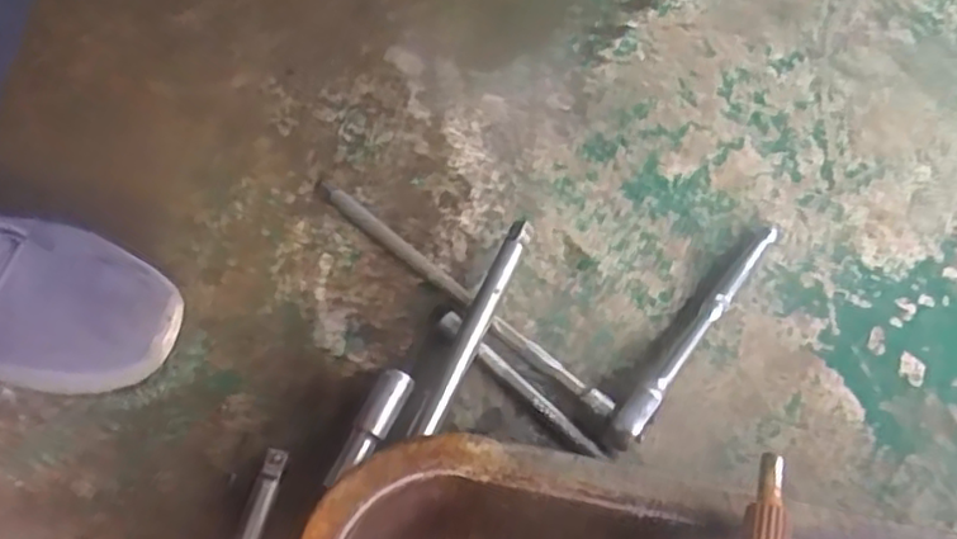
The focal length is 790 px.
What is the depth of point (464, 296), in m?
0.508
